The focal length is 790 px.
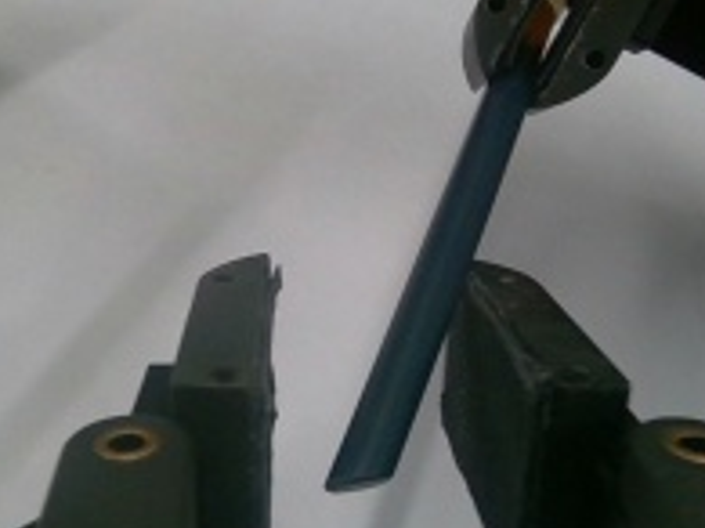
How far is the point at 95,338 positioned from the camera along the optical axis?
0.174 m

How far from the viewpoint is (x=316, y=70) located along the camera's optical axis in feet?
0.996

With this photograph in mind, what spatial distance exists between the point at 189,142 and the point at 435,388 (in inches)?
4.15

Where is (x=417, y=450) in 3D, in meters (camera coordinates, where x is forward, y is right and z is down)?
(0.191, 0.015, 0.045)

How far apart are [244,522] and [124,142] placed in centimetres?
17.3

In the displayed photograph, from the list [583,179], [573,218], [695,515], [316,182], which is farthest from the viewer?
[583,179]

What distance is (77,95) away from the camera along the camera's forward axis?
235mm

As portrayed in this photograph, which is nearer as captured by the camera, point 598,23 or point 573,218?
point 598,23

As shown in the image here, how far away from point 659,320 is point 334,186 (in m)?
0.120

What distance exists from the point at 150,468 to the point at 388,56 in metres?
0.288

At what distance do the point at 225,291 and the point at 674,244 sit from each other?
0.849ft

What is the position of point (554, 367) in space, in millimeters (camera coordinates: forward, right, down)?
(80, 20, 10)

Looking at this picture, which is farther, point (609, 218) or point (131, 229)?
point (609, 218)

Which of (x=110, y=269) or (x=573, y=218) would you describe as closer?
(x=110, y=269)

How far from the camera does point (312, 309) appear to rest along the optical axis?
0.691 ft

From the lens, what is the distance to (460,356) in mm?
103

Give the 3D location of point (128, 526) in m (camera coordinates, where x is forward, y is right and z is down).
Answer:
(0.059, -0.018, 0.021)

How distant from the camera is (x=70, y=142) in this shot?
21.9 cm

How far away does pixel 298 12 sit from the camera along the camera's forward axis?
33.1 cm

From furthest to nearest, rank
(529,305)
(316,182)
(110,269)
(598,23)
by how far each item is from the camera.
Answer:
(316,182) > (110,269) > (598,23) > (529,305)

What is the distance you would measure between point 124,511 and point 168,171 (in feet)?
0.578

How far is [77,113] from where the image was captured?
22.9 centimetres

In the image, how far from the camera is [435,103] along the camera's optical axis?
1.051ft
